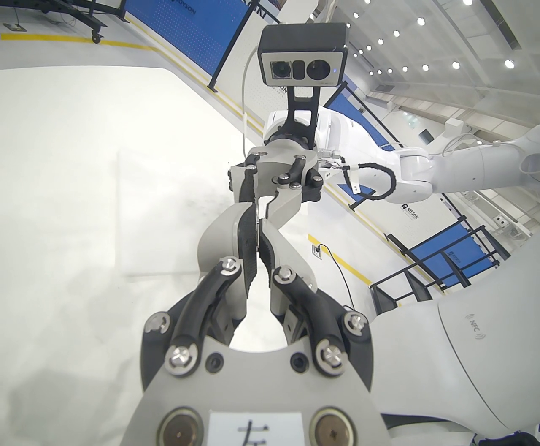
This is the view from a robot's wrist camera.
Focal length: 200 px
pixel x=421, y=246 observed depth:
396.9cm
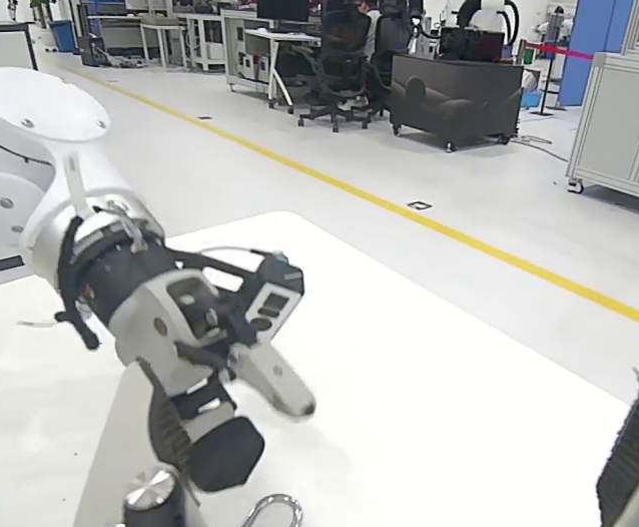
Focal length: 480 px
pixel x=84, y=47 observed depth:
633.6cm
